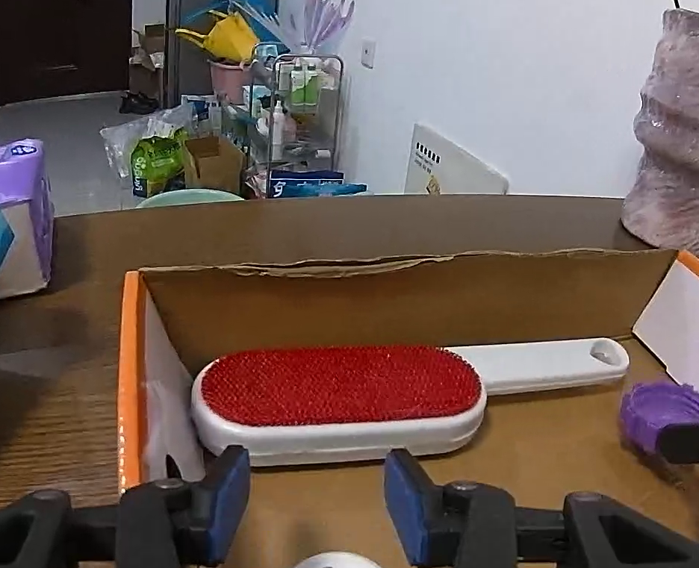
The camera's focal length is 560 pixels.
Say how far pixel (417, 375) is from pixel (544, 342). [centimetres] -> Just about 8.7 cm.
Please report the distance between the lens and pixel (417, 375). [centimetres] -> It's roughly 24.7 cm from the lens.
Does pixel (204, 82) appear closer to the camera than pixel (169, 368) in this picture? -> No.
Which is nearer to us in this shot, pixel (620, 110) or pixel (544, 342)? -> Pixel (544, 342) is closest.
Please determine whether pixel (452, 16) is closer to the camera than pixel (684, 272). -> No.
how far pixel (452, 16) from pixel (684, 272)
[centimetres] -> Somewhere around 113.8 cm.
